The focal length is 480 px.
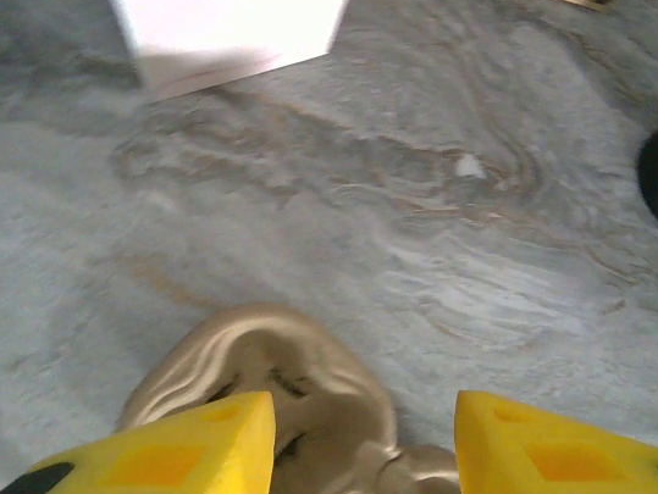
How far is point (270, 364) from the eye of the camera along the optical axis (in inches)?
9.83

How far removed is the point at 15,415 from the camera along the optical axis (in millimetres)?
251

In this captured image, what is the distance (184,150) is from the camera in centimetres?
28.8

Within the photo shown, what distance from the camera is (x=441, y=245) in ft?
1.029

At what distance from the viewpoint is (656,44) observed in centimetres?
38.3

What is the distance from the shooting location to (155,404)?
0.198 m

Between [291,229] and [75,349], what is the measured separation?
0.436ft

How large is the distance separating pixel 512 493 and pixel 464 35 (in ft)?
1.136

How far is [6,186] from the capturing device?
265mm

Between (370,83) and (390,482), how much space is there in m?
0.240

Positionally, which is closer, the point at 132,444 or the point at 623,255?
the point at 132,444

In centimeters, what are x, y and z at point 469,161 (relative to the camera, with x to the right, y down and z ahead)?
(9.8, -6.0, 32.8)

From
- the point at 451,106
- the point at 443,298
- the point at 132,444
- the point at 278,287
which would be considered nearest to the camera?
the point at 132,444

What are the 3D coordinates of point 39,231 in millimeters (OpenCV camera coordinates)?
(-155, -9, 265)

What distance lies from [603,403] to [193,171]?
1.030ft

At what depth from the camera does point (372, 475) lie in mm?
216

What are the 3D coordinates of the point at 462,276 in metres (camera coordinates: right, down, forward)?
(0.088, 0.019, 0.314)

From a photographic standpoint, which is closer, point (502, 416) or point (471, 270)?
point (502, 416)

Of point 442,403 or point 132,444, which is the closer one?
point 132,444

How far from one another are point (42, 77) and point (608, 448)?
1.041 feet

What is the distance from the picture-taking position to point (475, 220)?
1.056ft

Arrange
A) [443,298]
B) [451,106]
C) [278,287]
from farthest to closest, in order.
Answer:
1. [451,106]
2. [443,298]
3. [278,287]

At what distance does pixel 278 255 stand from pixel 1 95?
0.175m
